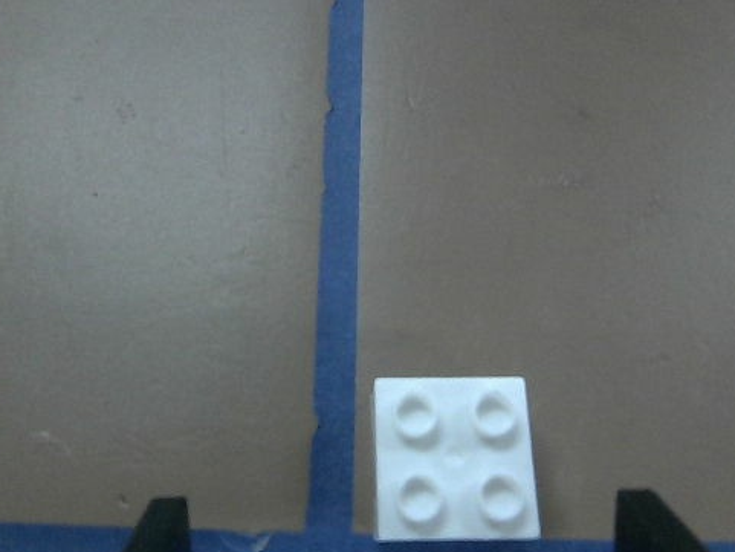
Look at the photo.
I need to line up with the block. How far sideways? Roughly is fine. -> 1 centimeter right
